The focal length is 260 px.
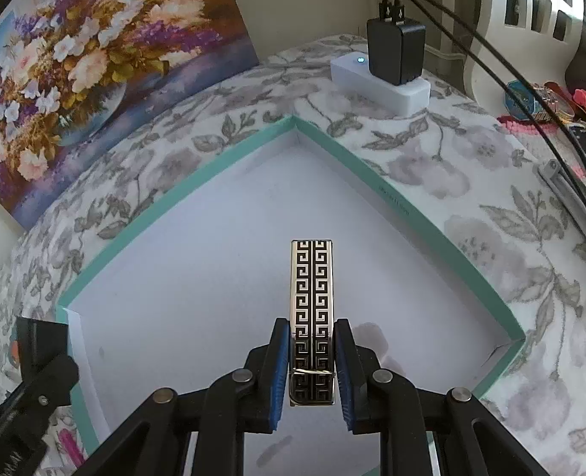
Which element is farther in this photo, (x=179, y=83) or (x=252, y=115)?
(x=179, y=83)

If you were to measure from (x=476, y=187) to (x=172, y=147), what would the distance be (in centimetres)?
31.7

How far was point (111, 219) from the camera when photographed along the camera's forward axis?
0.812 feet

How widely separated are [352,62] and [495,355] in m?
0.304

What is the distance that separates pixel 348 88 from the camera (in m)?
0.259

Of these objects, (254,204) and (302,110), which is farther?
(302,110)

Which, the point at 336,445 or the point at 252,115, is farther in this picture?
the point at 252,115

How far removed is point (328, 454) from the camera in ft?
0.352

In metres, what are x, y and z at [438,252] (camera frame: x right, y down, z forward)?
(0.085, 0.007, 0.136)

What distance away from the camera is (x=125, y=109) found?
0.316 meters

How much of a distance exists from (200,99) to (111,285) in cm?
28.0

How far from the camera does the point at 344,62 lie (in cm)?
24.6

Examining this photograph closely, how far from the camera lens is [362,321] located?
0.141 metres

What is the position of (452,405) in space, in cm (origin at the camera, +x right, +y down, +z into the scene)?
(4.7, 4.9, 5.5)

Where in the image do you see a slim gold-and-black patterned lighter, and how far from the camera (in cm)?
(311, 293), 11.7 cm

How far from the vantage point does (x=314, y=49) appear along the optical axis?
346 millimetres

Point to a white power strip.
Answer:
(380,84)

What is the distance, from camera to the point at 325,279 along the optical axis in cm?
11.9

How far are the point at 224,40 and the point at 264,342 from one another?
399 millimetres

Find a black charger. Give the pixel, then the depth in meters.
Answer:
(395, 49), 0.172 meters
